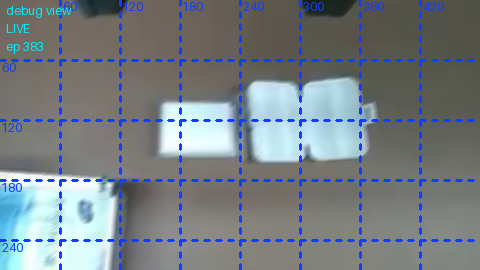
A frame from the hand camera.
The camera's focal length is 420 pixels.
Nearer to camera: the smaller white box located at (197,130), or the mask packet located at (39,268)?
mask packet

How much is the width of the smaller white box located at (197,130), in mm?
98

